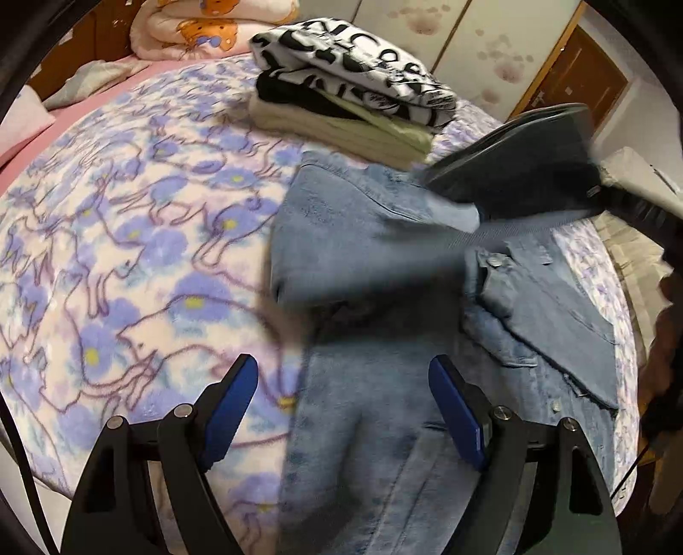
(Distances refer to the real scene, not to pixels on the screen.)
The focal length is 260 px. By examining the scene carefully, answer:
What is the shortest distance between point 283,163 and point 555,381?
0.43 metres

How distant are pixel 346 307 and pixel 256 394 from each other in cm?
9.1

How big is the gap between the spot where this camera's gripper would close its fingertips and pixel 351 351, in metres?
0.05

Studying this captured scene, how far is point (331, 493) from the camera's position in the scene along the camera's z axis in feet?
0.42

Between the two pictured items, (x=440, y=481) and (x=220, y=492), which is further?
(x=440, y=481)

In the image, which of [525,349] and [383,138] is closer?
[525,349]

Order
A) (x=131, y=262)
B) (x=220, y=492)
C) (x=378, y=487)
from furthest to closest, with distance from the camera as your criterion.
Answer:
(x=131, y=262) → (x=378, y=487) → (x=220, y=492)

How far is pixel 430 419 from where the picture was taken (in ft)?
0.54

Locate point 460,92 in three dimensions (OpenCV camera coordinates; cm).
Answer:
(92.1, -150.2, 142.4)

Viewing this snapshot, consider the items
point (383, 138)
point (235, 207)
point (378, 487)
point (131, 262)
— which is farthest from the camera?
point (383, 138)

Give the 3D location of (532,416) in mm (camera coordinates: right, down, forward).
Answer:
(192, 125, 188)

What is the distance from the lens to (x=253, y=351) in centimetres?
16.4

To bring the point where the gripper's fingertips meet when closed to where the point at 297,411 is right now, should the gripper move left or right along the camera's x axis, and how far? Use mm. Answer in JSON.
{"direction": "left", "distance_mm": 26}

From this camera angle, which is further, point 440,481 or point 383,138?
point 383,138

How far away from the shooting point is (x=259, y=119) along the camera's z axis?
0.32 m

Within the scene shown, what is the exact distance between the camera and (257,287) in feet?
0.62

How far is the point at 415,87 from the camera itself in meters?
0.25

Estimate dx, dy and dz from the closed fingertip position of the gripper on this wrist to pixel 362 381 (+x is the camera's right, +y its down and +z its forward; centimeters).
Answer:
(1.6, 2.7, 4.1)

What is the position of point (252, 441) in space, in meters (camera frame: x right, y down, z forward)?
(-0.053, 0.092, 0.135)

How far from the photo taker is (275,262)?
0.18 meters

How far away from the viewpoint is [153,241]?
0.18 metres

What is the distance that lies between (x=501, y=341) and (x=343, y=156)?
0.985 ft

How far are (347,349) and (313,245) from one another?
0.262ft

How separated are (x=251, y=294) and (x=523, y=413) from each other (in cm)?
26.6

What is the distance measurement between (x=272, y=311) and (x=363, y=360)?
73mm

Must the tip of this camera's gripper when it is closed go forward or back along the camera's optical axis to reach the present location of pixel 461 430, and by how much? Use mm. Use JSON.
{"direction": "back", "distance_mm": 57}

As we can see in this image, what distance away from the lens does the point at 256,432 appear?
139 millimetres
